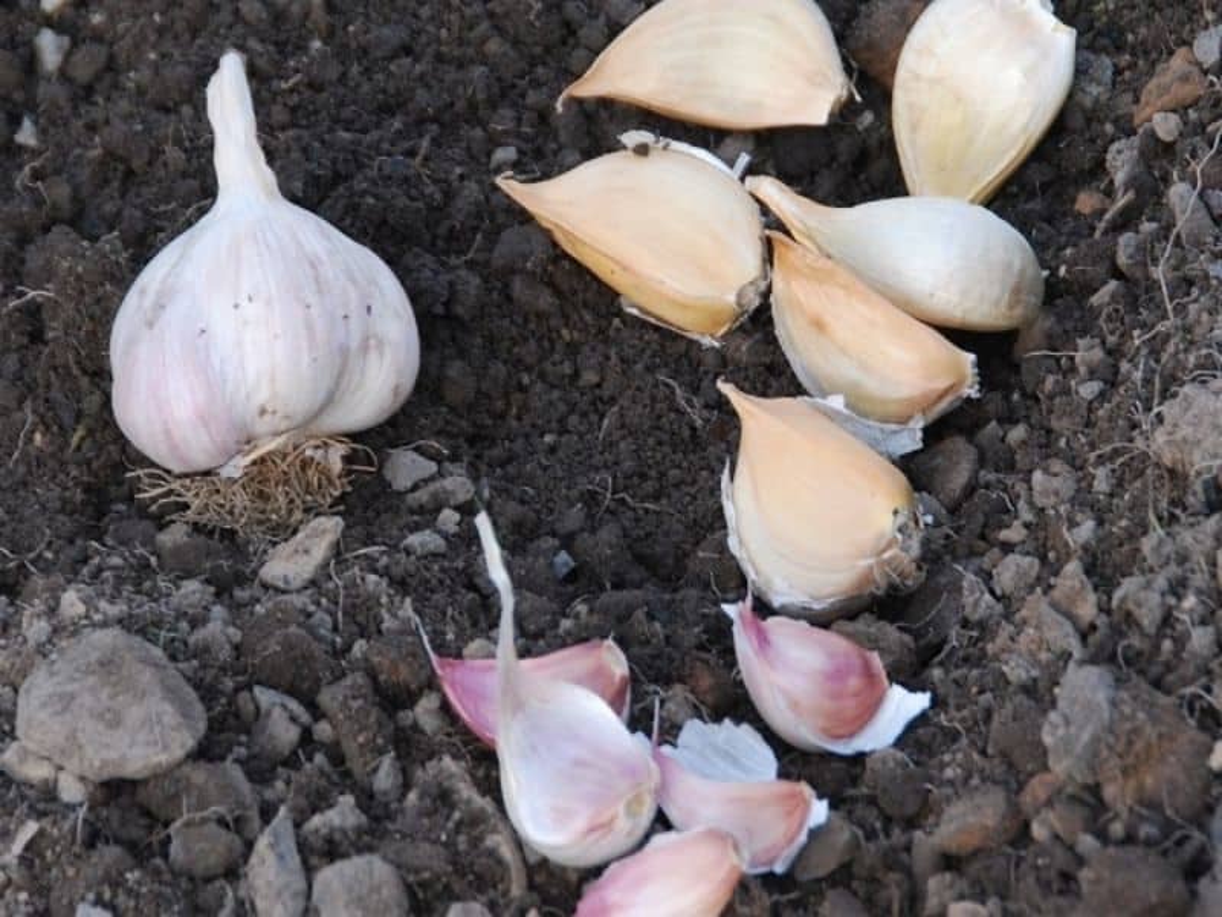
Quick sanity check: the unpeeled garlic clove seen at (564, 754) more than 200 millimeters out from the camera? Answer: yes
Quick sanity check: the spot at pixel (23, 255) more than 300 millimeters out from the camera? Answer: yes
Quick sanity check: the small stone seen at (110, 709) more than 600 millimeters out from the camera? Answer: no
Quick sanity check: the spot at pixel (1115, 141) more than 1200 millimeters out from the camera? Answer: no
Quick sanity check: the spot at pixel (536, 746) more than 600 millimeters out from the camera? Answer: no
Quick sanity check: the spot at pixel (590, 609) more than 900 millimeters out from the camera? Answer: no
